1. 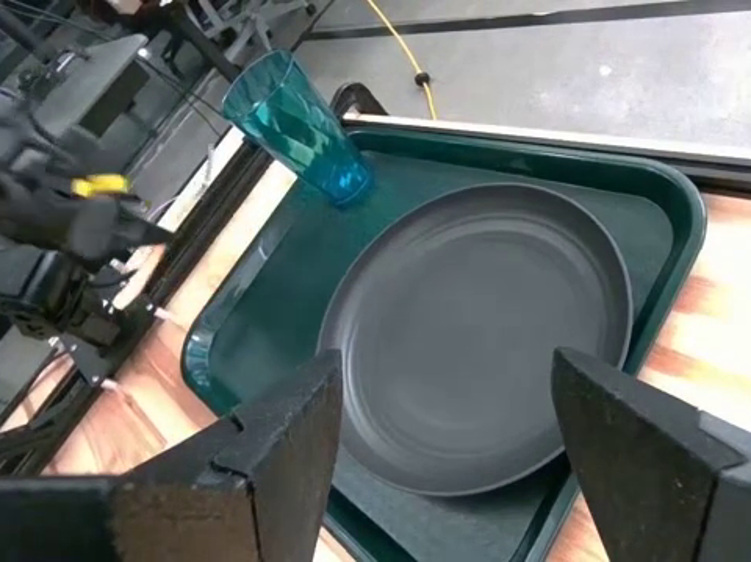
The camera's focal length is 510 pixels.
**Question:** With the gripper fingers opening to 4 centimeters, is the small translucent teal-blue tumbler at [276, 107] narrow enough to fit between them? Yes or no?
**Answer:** No.

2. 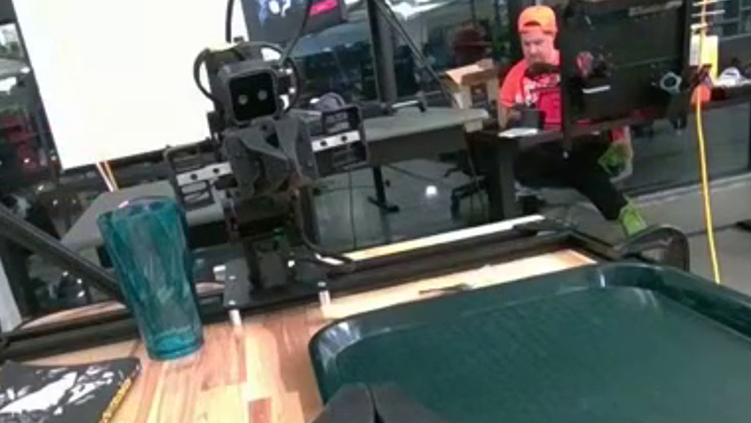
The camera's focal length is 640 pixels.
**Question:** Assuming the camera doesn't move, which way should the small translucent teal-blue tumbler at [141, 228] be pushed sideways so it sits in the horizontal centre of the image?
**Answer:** Right.

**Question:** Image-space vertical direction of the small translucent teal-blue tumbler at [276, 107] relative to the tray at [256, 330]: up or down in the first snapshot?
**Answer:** Up.

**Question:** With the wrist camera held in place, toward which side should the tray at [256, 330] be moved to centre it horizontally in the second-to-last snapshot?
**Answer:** Right.

